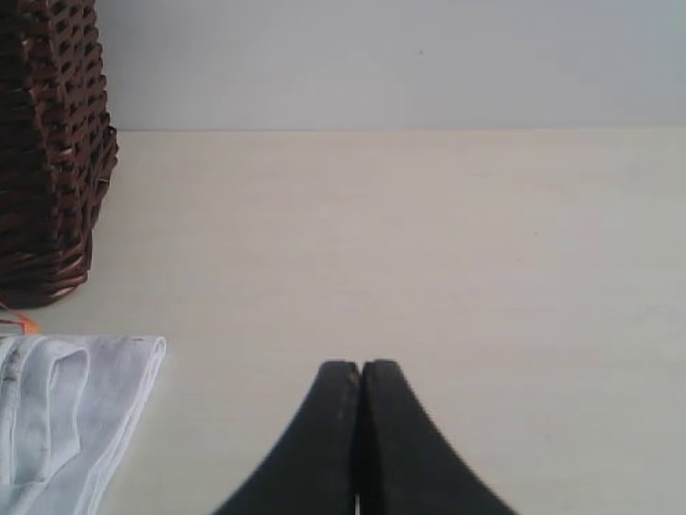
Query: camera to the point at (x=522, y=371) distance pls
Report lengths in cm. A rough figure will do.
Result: About 39 centimetres
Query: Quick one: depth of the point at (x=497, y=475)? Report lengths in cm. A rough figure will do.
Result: About 34 centimetres
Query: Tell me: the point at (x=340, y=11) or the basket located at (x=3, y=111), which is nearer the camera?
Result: The basket located at (x=3, y=111)
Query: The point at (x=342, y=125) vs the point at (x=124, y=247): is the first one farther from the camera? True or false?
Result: True
